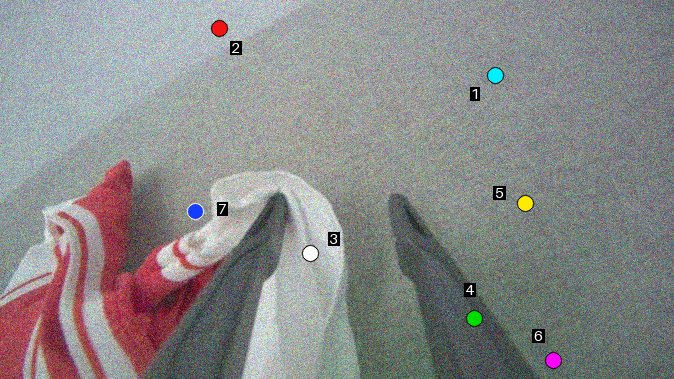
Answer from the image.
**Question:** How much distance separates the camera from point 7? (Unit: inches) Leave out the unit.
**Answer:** 6.9

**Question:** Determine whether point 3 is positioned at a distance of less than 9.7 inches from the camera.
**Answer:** Yes

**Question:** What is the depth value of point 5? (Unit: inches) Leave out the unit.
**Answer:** 4.3

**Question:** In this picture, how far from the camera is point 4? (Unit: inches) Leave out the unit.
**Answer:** 2.4

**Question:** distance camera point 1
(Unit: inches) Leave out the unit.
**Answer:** 5.6

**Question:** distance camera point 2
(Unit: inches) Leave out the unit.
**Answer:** 16.8

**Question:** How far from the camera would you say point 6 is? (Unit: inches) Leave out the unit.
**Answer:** 3.4

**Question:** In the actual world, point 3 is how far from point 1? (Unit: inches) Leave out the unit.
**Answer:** 5.5

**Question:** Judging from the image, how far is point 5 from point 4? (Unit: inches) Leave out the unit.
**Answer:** 2.9

